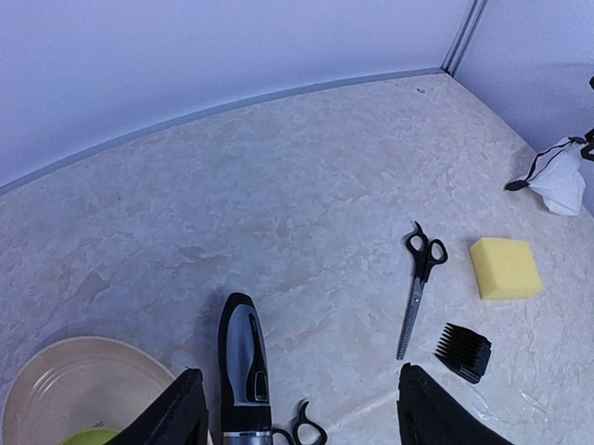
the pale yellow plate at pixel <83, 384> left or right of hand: left
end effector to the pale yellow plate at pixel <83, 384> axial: 3 in
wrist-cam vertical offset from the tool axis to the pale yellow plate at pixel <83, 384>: 5 in down
